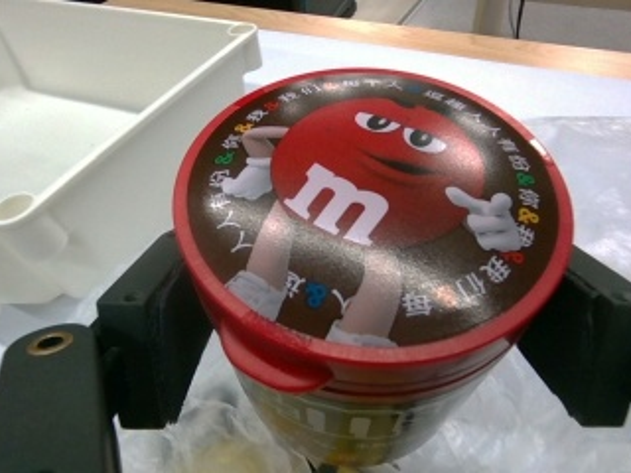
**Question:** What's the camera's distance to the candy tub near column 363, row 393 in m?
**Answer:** Roughly 0.061m from the viewpoint.

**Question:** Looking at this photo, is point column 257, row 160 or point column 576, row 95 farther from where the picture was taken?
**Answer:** Point column 576, row 95 is further.

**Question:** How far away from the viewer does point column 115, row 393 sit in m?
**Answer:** About 0.070m.

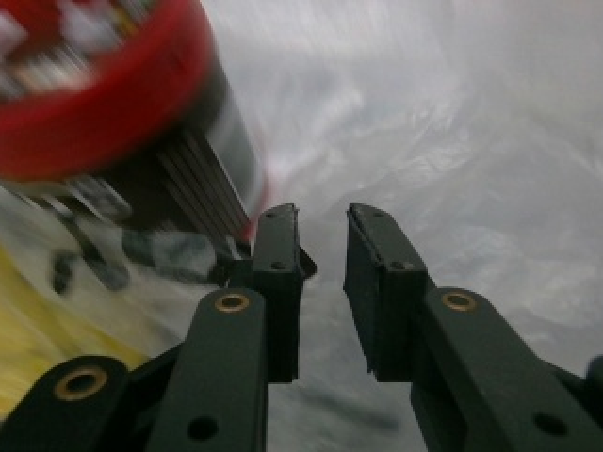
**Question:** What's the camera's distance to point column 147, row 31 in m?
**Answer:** Roughly 0.079m from the viewpoint.

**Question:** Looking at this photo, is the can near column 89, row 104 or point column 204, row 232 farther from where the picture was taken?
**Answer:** Point column 204, row 232 is further.

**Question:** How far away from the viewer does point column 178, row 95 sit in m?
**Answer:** About 0.087m.

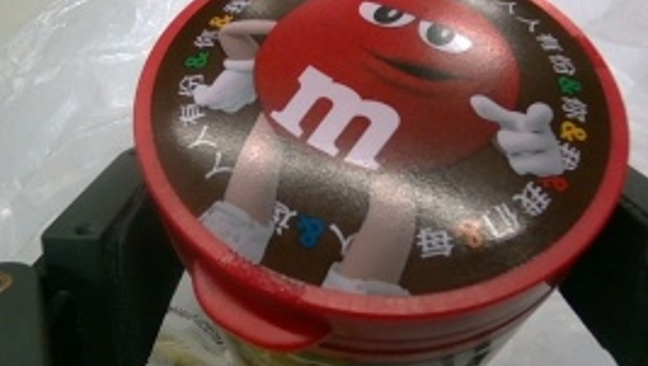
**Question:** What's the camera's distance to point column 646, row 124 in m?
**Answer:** Roughly 0.213m from the viewpoint.

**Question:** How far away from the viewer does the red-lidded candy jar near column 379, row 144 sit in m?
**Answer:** About 0.068m.

